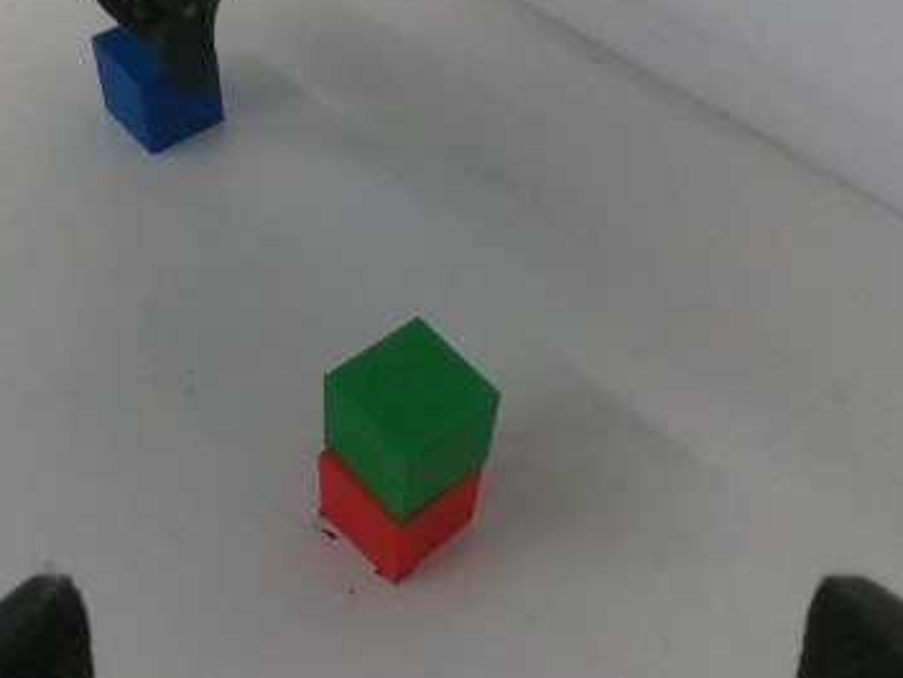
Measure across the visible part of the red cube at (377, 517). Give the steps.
Actual size ≈ 6.5 cm
Endpoints: (319, 511), (463, 528)
Size in pixels = √((463 − 319)² + (528 − 511)²) = 145 px
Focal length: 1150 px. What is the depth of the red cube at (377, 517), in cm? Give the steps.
Distance from the camera = focal length × actual size ÷ size in pixels = 1150 × 6.5 ÷ 145 = 51.6 cm
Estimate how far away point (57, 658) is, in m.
0.105
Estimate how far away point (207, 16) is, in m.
0.593
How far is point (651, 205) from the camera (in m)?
0.649
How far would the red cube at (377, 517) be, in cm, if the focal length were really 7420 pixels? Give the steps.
Distance from the camera = focal length × actual size ÷ size in pixels = 7420 × 6.5 ÷ 145 = 332.6 cm
